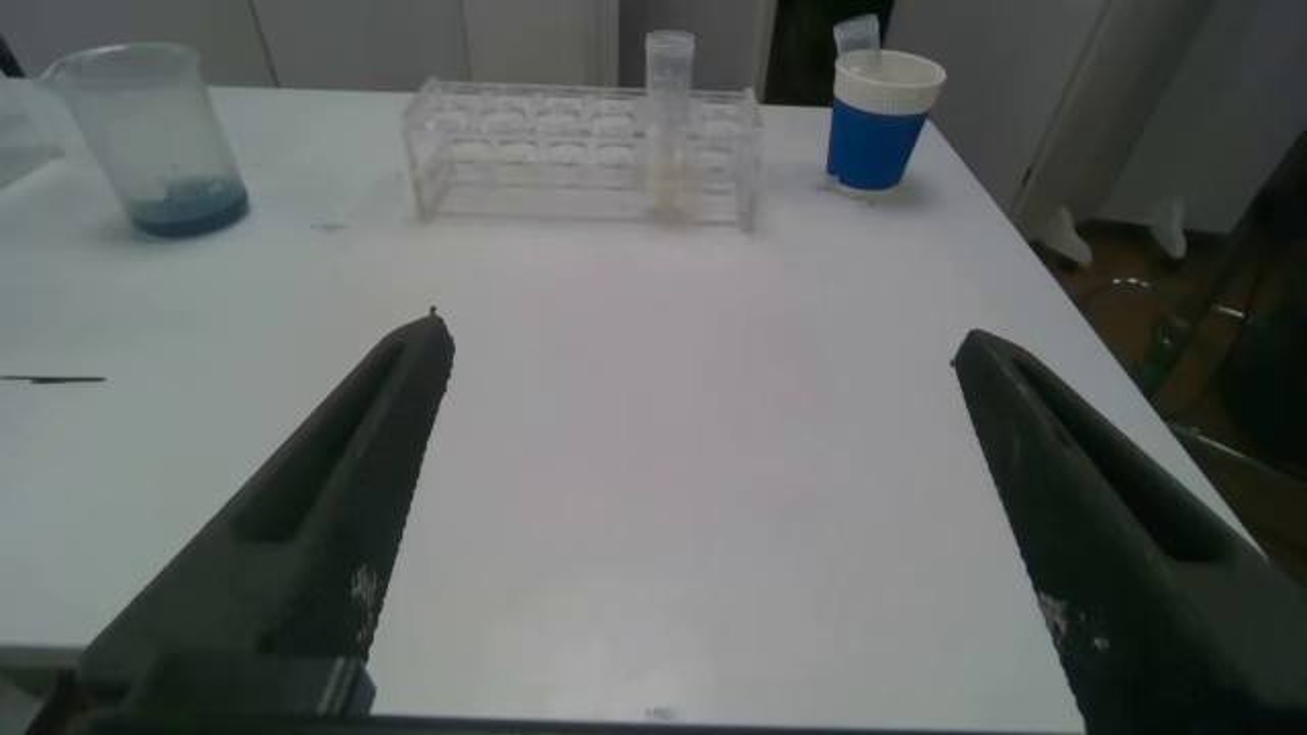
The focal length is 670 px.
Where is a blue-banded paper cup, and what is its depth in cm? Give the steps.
Pixel: (887, 94)
Opposite edges: (879, 189), (892, 52)
Size in pixels = sqrt((892 - 879)^2 + (189 - 52)^2) = 138 px
Physical size ≈ 10.2 cm
Depth = focal length * physical size / size in pixels = 670 * 10.2 / 138 = 49.5 cm
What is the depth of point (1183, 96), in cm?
161.6
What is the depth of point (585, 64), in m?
1.057
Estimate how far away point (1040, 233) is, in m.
1.727
